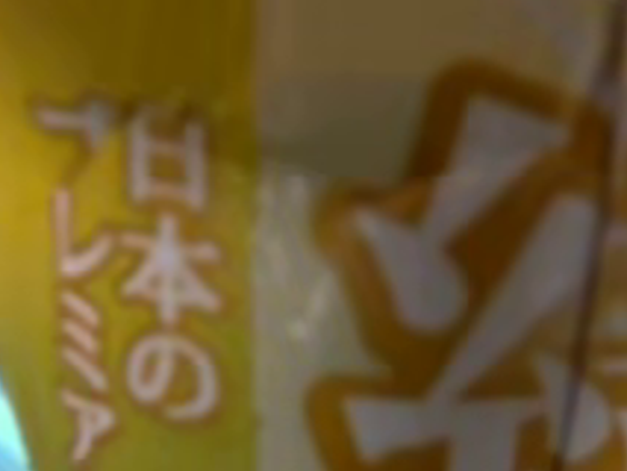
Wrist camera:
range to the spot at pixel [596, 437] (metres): 0.058
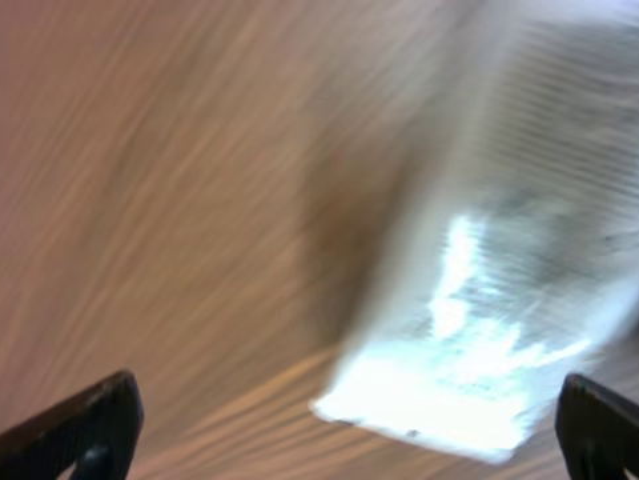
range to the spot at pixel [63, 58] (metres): 0.186
